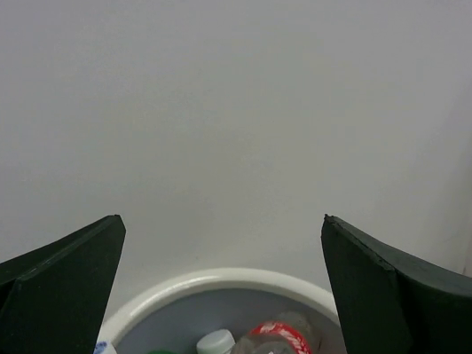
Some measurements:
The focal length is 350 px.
1. Tell the distance of the fingers tips to the bin at (167, 318).
23.5 cm.
